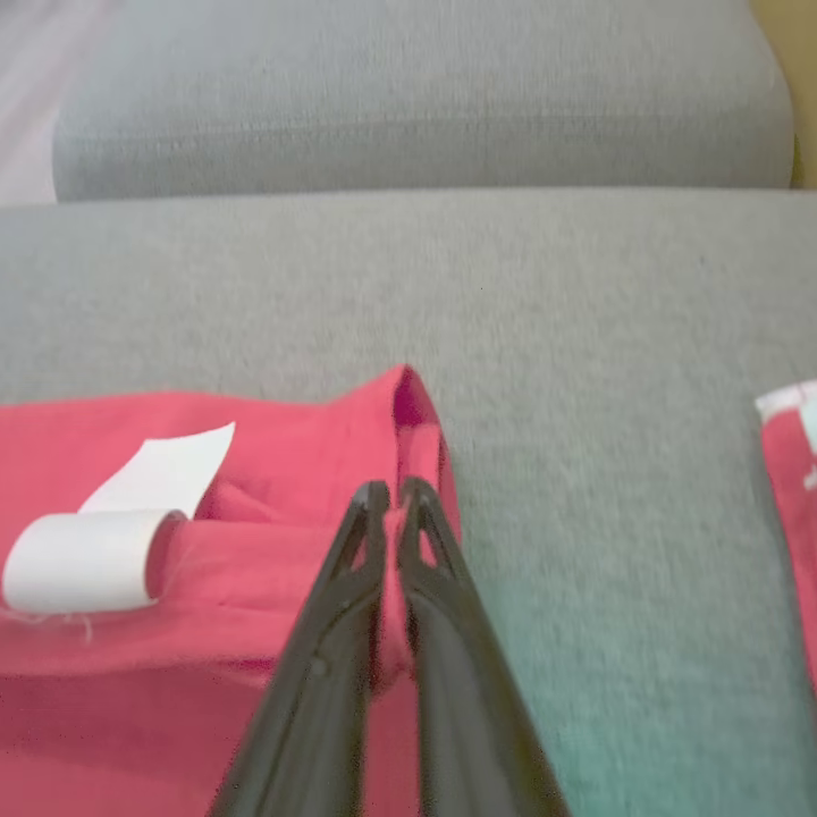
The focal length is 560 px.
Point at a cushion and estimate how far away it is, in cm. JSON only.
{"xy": [242, 94], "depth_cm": 37.7}
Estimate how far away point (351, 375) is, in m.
0.190
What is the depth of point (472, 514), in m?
0.157
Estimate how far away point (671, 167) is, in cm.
35.9
